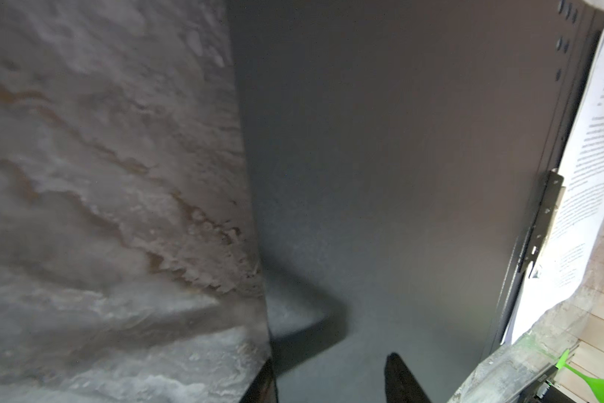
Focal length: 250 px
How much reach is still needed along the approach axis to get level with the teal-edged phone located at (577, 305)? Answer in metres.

no teal-edged phone visible

